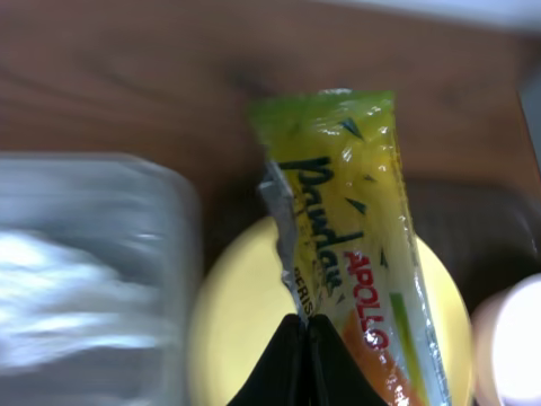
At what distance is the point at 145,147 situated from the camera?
274 mm

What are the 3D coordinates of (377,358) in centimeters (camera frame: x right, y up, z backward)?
(2.7, -4.0, -9.2)

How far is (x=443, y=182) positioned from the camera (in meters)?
0.302

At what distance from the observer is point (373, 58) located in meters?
0.334

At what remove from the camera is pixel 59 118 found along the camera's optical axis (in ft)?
0.887

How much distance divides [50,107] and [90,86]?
0.103 feet

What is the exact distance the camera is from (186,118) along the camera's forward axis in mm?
286

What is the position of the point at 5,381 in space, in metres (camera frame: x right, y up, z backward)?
(-0.148, -0.100, -0.217)

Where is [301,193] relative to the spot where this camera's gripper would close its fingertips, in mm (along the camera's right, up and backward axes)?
(2, 37, -9)

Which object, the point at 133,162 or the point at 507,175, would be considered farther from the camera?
the point at 507,175

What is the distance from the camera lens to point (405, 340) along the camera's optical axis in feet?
0.300

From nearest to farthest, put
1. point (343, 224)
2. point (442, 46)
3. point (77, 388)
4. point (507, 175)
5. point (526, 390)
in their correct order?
point (343, 224) → point (77, 388) → point (526, 390) → point (507, 175) → point (442, 46)

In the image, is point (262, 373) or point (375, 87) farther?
point (375, 87)

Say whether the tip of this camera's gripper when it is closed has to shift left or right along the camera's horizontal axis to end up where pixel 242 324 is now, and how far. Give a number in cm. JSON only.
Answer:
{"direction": "left", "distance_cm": 2.5}

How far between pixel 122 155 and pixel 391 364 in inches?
9.32

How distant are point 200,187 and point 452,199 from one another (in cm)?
20.7

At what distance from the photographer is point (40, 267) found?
0.233 m

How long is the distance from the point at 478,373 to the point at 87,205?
0.939 ft

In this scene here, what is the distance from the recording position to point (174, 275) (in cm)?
24.3

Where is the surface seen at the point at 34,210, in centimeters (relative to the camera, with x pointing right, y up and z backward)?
(-15.1, -0.5, -24.7)

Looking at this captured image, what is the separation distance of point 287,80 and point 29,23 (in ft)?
0.653

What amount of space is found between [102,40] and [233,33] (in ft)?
0.340

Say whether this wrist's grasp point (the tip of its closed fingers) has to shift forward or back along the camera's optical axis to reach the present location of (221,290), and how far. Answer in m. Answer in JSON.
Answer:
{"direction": "forward", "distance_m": 0.136}

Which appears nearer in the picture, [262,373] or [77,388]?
[262,373]

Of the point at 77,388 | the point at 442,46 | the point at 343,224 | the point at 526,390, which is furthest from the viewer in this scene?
the point at 442,46

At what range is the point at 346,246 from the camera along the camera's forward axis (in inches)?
3.88

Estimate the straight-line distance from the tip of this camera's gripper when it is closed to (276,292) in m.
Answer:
0.159
